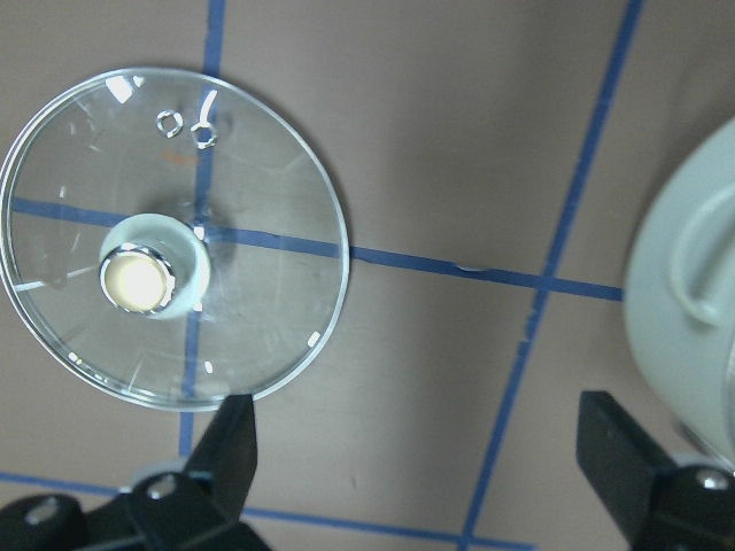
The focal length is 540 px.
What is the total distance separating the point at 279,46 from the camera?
32.4 centimetres

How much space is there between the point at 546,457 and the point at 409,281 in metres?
0.183

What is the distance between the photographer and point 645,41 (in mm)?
320

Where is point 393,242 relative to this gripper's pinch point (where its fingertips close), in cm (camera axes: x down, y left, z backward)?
(-6.0, 0.0, -20.5)

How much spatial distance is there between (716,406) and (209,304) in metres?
0.313

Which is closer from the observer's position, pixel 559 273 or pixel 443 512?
pixel 559 273

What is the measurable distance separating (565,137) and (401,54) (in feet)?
0.378

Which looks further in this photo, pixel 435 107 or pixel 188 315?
pixel 188 315

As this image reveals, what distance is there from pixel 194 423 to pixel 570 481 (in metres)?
0.299

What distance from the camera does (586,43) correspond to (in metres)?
0.321

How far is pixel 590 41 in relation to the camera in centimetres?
32.1

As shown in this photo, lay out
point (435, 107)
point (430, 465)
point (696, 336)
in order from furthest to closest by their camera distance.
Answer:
point (430, 465) → point (435, 107) → point (696, 336)

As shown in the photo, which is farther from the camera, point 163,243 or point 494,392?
point 494,392

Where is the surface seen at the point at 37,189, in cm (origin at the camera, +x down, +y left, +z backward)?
(-5.6, 22.5, -35.5)

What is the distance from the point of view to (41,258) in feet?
1.217

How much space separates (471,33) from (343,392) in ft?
0.852

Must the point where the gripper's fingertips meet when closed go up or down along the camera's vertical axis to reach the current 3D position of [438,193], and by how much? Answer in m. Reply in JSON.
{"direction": "up", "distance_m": 0.091}

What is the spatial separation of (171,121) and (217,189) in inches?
1.98

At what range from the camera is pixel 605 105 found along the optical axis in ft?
1.092

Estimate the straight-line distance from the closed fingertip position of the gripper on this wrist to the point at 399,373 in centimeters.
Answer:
24.2

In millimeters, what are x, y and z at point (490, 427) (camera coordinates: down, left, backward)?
(118, -87, -412)

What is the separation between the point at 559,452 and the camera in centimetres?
41.9

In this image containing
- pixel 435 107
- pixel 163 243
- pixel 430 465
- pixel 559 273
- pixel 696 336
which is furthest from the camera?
pixel 430 465

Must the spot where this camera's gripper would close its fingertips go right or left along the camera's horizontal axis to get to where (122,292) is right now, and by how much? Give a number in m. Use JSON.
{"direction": "left", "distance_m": 0.156}

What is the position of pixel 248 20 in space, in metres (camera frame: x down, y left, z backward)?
(-0.151, 0.076, -0.319)

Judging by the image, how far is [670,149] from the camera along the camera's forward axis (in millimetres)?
341

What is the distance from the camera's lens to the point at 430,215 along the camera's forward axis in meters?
0.358
